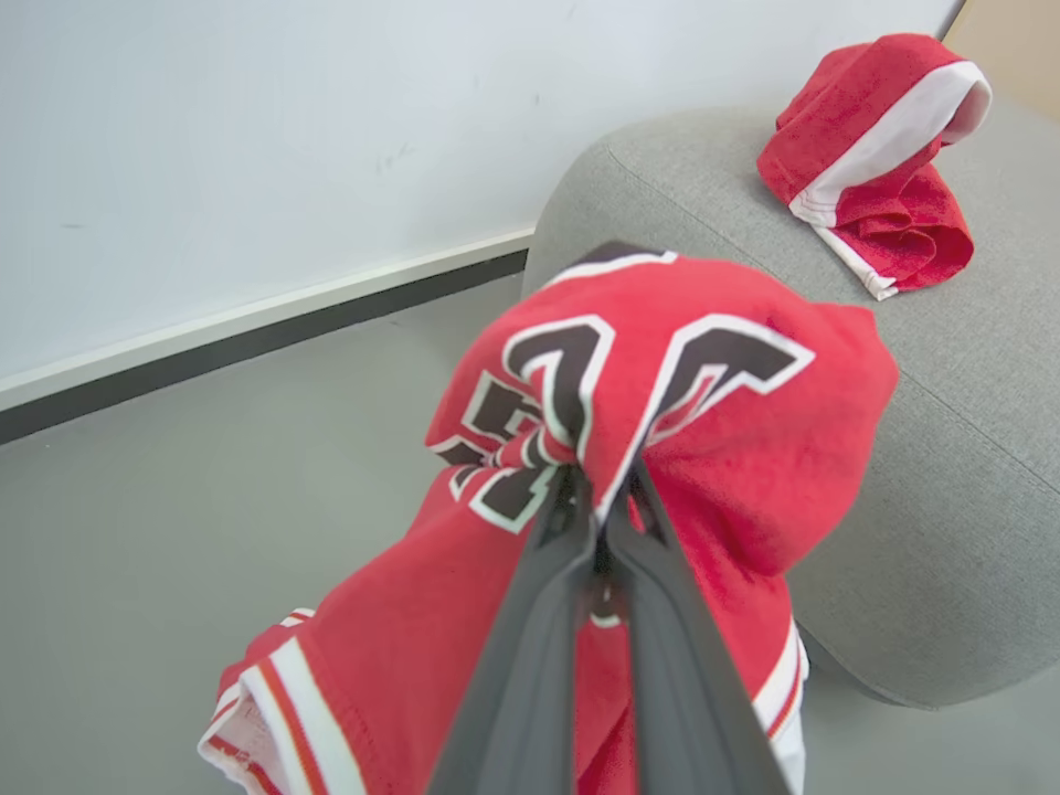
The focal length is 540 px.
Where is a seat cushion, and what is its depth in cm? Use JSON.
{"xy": [998, 550], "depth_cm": 33.8}
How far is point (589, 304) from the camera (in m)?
0.10
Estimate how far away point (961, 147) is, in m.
0.55
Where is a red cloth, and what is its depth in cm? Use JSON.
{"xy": [890, 103], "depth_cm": 34.2}
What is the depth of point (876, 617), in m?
0.41
